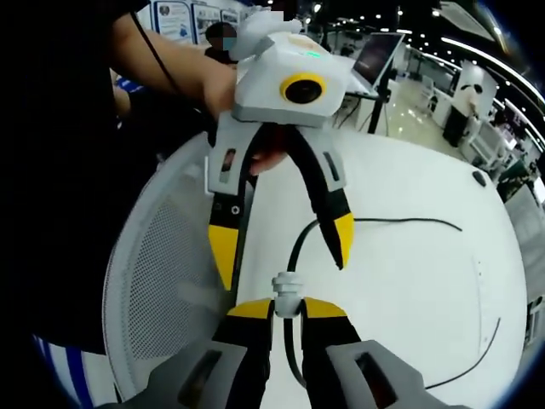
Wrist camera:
> Can you tell me whether the spot at (333, 261) or the spot at (147, 300) is closer to the camera?
spot at (147, 300)
> Can you tell me whether the spot at (169, 307) or the spot at (427, 273) is closer to the camera?
spot at (169, 307)
> Can you tell me whether the spot at (285, 363) or the spot at (372, 352) is closer to the camera?
spot at (372, 352)
> distance from the spot at (285, 363) to the spot at (372, 352) in mm? Digits only.
232
> How far is the spot at (169, 307) located from the spot at (333, 261) in mm? Digits only.
270
> Compute the norm of the vector from the spot at (427, 273) to the spot at (147, 300). In mm, please. Digits only.
481
